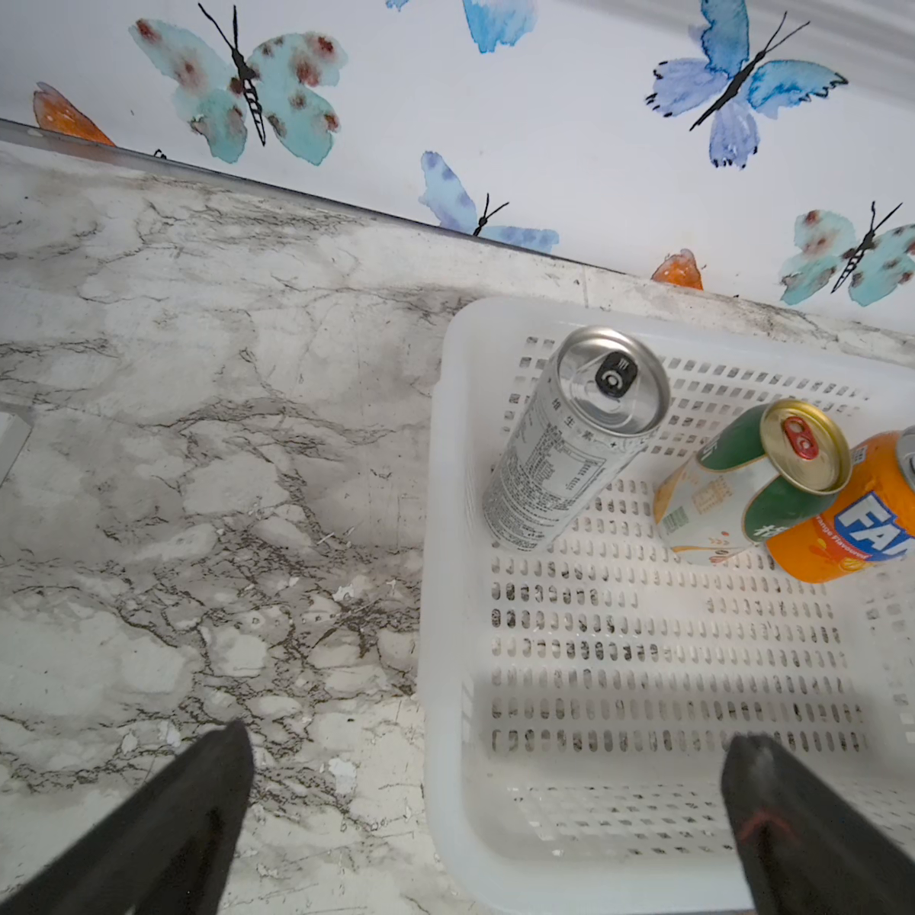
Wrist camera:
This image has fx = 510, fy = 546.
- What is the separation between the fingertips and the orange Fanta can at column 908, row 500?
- 29.1 cm
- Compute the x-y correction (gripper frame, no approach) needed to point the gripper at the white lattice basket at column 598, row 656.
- 7.0 cm to the right and 15.4 cm down
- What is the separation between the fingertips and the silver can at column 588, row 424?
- 13.9 cm
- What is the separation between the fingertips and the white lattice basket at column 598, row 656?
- 24.1 cm
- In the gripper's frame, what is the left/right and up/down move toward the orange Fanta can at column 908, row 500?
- 22.6 cm to the right and 5.1 cm down
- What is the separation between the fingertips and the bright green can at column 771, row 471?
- 22.8 cm
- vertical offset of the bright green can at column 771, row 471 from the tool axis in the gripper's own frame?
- 3.3 cm down
